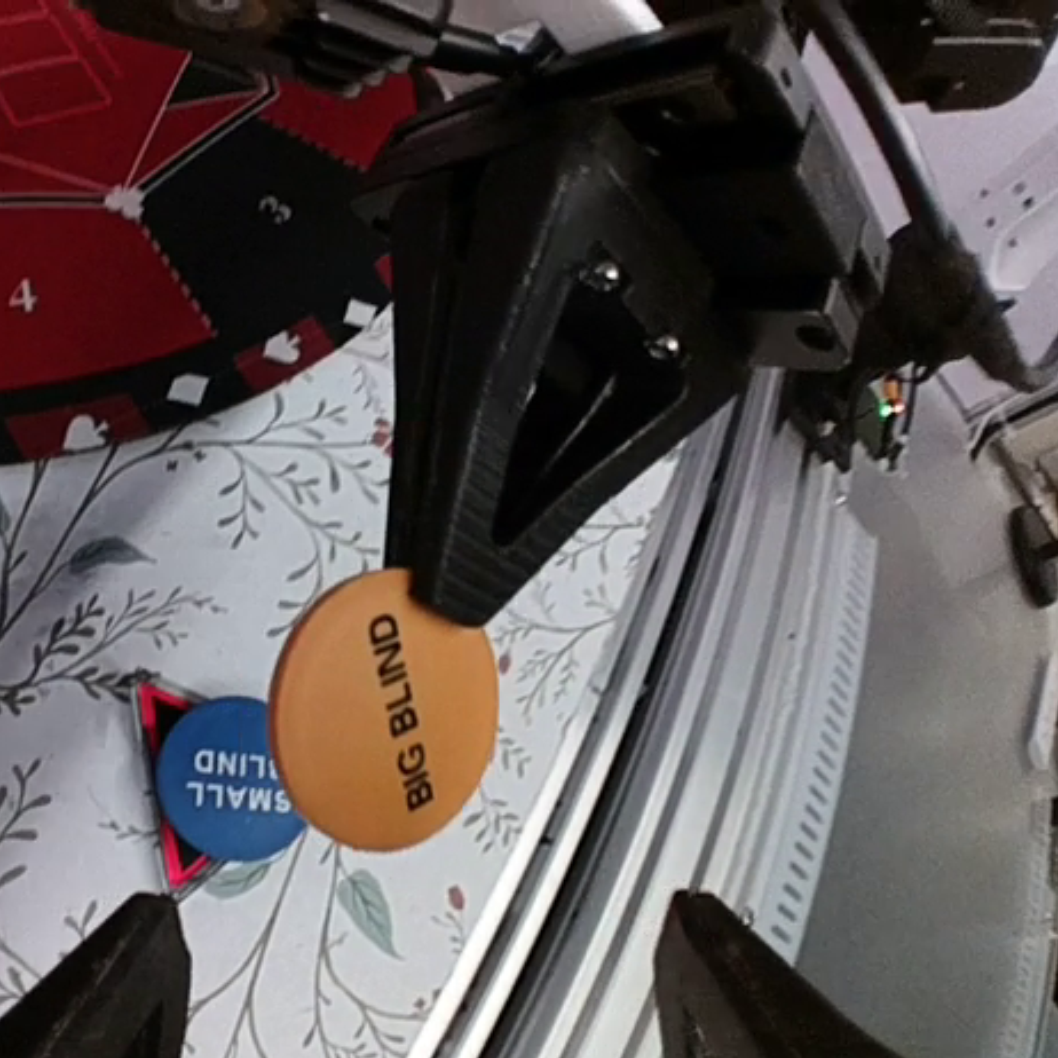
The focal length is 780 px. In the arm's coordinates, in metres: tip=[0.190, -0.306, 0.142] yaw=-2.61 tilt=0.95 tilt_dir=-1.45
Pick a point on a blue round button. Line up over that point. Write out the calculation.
Blue round button: pixel (220, 791)
Going straight down, the gripper lands at: (190, 880)
Error right in the picture ≈ 0.005 m
Error up in the picture ≈ 0.027 m
Picture right, in the arm's axes = (cos(yaw), sin(yaw)) = (cos(-2.61), sin(-2.61)) = (-0.862, -0.507)
Picture up, in the arm's axes = (-sin(yaw), cos(yaw)) = (0.507, -0.862)
Move = error right × picture right + error up × picture up = 0.005 × (-0.862, -0.507) + 0.027 × (0.507, -0.862) = (0.009, -0.026) m
Target = tip + move = (0.190, -0.306) + (0.009, -0.026) = (0.199, -0.332) m
Distance to move = √(0.009² + (-0.026)²) = 0.028 m
Lined up to begin with (within 0.02 m)? 0.028 ≥ 0.02, so no
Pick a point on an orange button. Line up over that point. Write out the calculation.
Orange button: pixel (383, 704)
Going straight down, the gripper lands at: (190, 880)
Error right in the picture ≈ 0.005 m
Error up in the picture ≈ 0.036 m
Picture right, in the arm's axes = (cos(yaw), sin(yaw)) = (cos(-2.61), sin(-2.61)) = (-0.862, -0.507)
Picture up, in the arm's axes = (-sin(yaw), cos(yaw)) = (0.507, -0.862)
Move = error right × picture right + error up × picture up = 0.005 × (-0.862, -0.507) + 0.036 × (0.507, -0.862) = (0.014, -0.034) m
Target = tip + move = (0.190, -0.306) + (0.014, -0.034) = (0.204, -0.340) m
Distance to move = √(0.014² + (-0.034)²) = 0.037 m
Lined up to begin with (within 0.02 m)? 0.037 ≥ 0.02, so no
